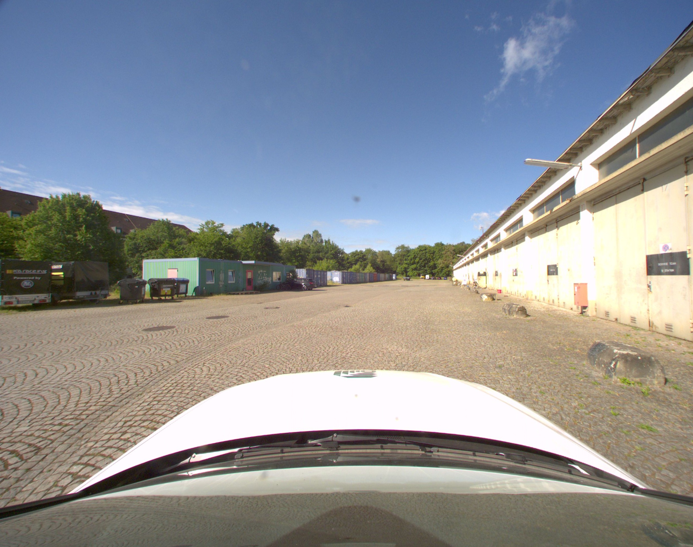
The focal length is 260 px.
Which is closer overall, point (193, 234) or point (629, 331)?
point (629, 331)

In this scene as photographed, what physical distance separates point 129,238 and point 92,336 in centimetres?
6560

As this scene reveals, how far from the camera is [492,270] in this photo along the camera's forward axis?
2506cm

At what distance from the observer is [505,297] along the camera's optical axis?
16.4 m

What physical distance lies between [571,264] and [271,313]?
12.0m

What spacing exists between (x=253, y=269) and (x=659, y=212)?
27.1 m

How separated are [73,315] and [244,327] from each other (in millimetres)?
8802

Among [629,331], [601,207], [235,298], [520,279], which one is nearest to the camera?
[629,331]

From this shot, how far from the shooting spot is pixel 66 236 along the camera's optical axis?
120ft

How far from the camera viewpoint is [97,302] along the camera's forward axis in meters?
14.7

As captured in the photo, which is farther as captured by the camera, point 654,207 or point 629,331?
point 629,331

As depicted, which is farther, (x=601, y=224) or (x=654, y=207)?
(x=601, y=224)

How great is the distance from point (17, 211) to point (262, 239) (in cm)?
4635

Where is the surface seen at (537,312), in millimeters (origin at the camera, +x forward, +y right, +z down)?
(9669, 6932, 1501)

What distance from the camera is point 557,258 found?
1095cm

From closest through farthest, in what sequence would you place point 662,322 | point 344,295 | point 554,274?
point 662,322, point 554,274, point 344,295

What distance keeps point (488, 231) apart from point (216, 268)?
24.8 metres

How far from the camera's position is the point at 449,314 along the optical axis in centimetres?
988

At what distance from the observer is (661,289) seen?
5.75 metres

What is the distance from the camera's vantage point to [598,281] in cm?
806

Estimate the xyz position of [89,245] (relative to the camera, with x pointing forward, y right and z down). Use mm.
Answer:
(36828, -37215, -3651)

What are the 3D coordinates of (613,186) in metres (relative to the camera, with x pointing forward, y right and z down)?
(7.07, 7.17, -2.29)

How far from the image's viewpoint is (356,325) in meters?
8.16
